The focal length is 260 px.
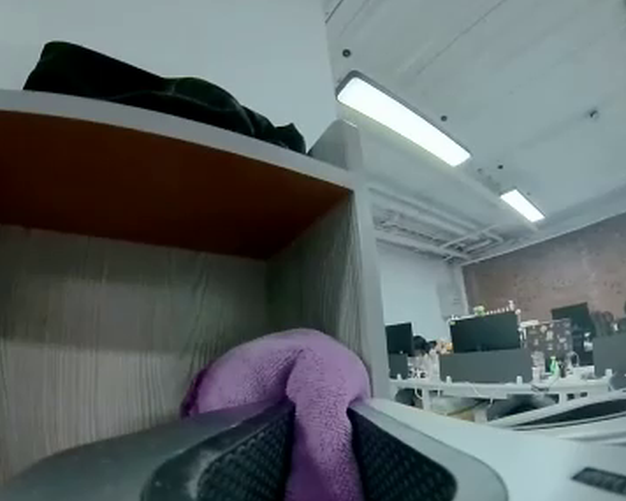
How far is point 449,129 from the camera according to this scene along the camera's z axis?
2.141 metres

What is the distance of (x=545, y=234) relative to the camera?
365.9 cm

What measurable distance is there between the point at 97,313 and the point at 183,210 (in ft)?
0.358

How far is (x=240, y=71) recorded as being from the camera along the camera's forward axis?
31.5cm

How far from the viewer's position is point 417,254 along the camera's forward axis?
4.577 metres

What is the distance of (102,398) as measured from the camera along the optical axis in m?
0.145

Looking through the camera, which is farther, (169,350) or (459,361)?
(459,361)

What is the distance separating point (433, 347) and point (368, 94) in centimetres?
264.8

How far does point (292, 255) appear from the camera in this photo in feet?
0.654

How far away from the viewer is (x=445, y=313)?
14.566 ft

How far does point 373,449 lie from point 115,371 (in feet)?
0.609

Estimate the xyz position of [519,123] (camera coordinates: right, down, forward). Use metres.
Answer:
(1.906, -1.205, 1.970)

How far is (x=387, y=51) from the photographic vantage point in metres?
1.500

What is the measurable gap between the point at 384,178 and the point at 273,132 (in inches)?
111.25

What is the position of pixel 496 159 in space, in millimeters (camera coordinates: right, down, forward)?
(1988, -1019, 2472)

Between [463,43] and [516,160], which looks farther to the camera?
[516,160]
